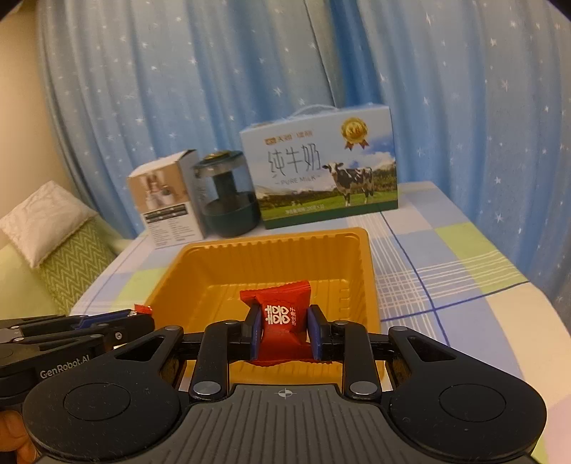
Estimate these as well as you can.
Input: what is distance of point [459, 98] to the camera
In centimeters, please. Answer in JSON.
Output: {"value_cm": 46.5}
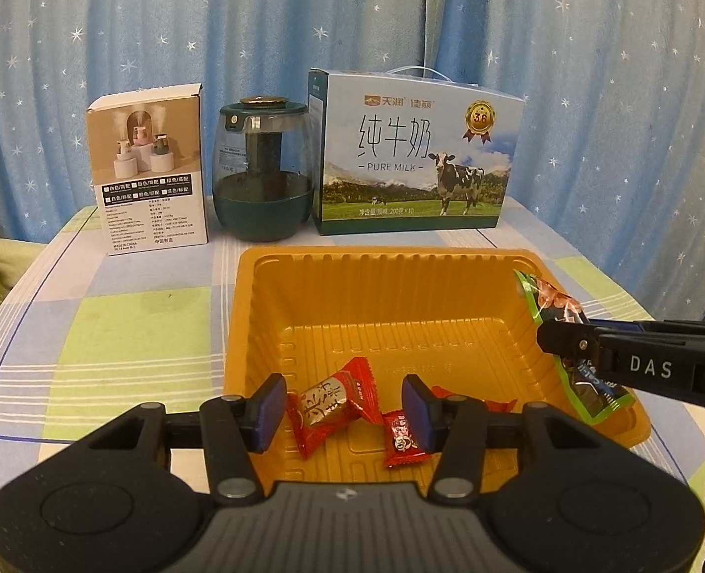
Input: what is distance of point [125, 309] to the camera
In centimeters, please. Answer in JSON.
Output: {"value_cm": 31.4}
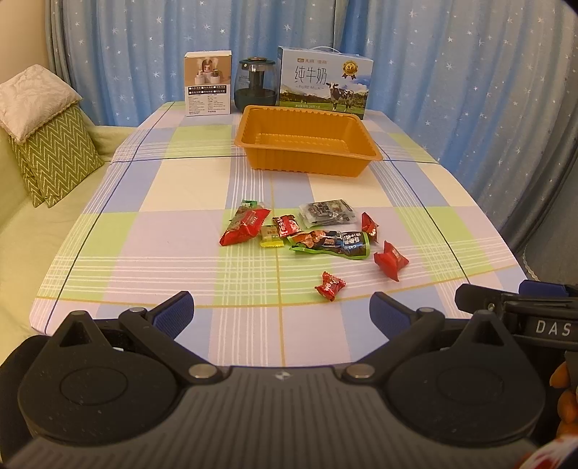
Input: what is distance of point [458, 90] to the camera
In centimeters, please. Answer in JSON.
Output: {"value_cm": 77.7}
